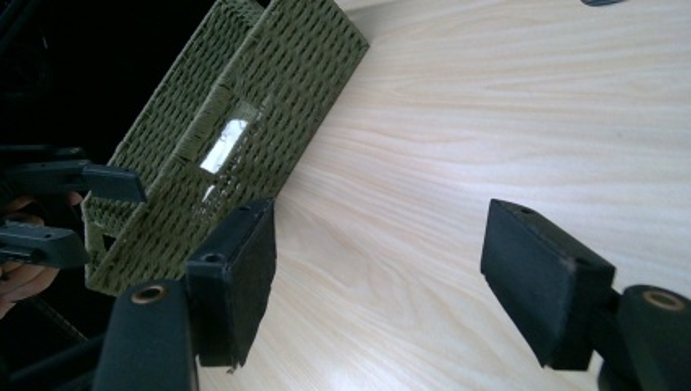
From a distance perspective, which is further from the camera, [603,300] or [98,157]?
[98,157]

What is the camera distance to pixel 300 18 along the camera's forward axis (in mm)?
374

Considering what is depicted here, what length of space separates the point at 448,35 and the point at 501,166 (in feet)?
0.553

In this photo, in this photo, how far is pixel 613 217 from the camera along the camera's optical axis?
18.8 centimetres

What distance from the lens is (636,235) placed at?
17.8 centimetres

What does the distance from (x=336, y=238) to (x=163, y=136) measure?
386mm

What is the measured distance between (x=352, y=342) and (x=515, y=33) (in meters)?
0.278

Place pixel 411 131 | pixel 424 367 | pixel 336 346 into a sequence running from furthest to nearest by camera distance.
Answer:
pixel 411 131 > pixel 336 346 > pixel 424 367

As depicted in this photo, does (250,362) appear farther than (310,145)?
No

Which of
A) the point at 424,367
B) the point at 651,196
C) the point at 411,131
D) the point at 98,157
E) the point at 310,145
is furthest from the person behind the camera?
the point at 98,157

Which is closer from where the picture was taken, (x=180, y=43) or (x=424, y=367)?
(x=424, y=367)

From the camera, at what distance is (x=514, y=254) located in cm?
8.7

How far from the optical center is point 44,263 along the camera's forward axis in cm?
20.3

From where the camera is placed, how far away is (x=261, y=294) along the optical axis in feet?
0.286

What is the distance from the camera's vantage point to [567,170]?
0.215 metres

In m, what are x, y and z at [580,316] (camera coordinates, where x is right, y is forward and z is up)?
(0.046, 0.068, -0.024)

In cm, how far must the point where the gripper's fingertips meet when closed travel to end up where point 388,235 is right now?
17.2

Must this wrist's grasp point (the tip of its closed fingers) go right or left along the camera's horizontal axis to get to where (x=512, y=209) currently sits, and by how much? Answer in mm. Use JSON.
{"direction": "right", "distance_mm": 34}

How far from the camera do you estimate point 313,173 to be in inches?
15.18

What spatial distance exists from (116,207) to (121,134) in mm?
620

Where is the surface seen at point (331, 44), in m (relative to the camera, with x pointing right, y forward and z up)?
(-0.015, 0.402, 0.171)

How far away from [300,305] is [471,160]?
0.610 feet

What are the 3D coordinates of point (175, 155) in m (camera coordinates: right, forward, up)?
(-0.161, 0.335, 0.038)

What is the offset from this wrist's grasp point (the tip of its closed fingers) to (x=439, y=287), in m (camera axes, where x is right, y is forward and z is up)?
(0.053, 0.122, -0.054)

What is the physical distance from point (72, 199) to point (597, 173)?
0.342 meters

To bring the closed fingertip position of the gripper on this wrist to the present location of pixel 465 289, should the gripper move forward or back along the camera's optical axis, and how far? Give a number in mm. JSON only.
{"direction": "forward", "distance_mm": 110}

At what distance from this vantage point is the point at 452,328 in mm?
217
